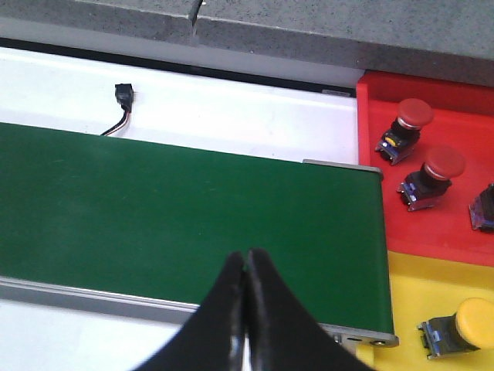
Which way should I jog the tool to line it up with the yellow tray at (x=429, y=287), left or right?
right
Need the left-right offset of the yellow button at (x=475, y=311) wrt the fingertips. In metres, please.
right by 0.171 metres
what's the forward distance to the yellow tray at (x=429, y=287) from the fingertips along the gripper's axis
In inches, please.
8.5 inches
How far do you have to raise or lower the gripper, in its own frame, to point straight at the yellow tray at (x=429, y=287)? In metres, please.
down by 0.162 metres
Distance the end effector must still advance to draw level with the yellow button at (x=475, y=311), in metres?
0.140 metres
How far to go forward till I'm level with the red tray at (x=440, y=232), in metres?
0.266 metres
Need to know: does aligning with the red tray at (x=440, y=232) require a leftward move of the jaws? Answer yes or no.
no
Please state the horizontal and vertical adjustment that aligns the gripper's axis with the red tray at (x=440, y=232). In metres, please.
right by 0.204 metres, down by 0.128 metres
